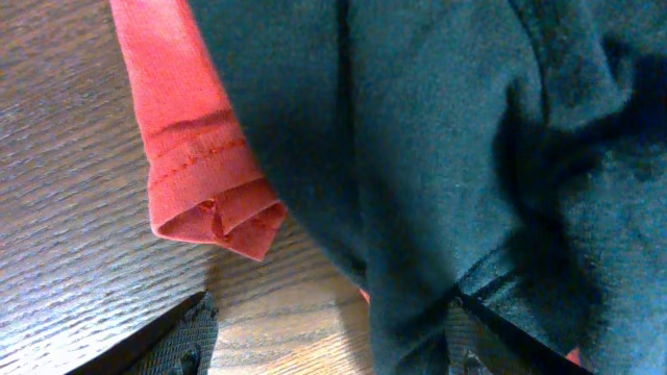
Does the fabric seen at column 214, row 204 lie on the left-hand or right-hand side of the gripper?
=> left
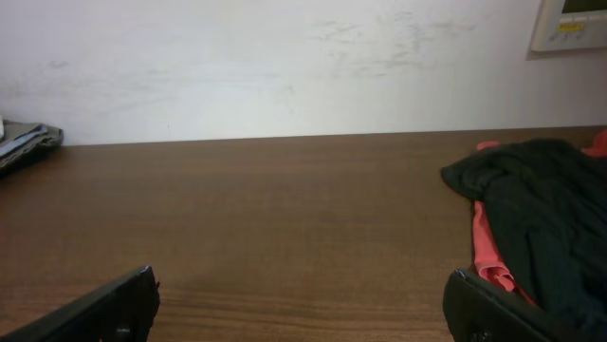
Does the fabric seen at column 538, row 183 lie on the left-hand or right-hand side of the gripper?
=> right
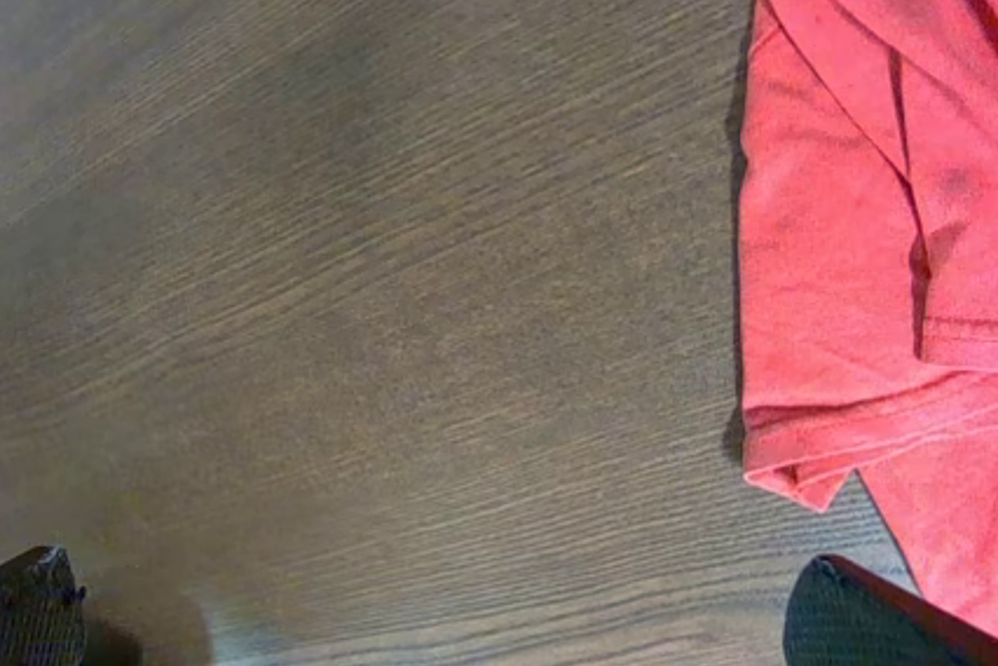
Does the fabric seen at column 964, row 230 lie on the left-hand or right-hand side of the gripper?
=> right
